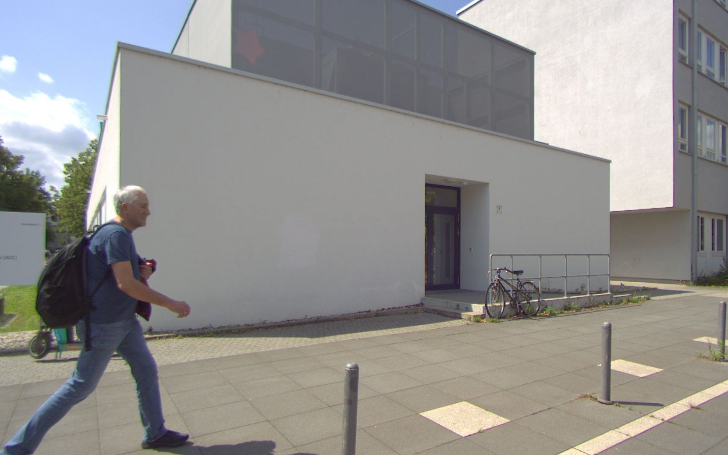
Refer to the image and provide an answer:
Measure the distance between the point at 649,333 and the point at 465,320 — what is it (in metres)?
3.03

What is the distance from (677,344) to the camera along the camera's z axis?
20.6 ft

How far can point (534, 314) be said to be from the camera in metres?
8.68

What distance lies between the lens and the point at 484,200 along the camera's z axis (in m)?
11.6

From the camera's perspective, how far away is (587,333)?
697cm

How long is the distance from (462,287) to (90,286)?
9.85 meters

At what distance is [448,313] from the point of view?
8614mm

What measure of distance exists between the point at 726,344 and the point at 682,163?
1475 centimetres

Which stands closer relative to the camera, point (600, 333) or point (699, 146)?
point (600, 333)

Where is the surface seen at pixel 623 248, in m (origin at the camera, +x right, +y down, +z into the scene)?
(12.44, 0.95, 20.12)

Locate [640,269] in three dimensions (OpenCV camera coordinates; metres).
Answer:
(12.83, 1.87, 19.38)

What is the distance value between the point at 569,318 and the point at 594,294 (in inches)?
123

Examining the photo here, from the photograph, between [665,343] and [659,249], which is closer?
[665,343]

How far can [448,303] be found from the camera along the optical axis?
9227 millimetres

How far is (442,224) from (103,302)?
36.2ft

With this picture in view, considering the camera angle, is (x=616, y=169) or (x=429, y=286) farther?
(x=616, y=169)

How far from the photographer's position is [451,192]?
12.5m

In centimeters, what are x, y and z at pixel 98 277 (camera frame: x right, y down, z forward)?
(-161, 30, 269)

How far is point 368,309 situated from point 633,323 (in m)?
5.08

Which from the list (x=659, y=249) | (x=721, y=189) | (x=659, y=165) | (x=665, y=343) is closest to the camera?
(x=665, y=343)

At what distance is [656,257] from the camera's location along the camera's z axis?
1887cm

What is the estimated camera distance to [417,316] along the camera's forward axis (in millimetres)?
8421

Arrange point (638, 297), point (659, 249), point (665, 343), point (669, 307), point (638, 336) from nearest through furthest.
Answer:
point (665, 343), point (638, 336), point (669, 307), point (638, 297), point (659, 249)
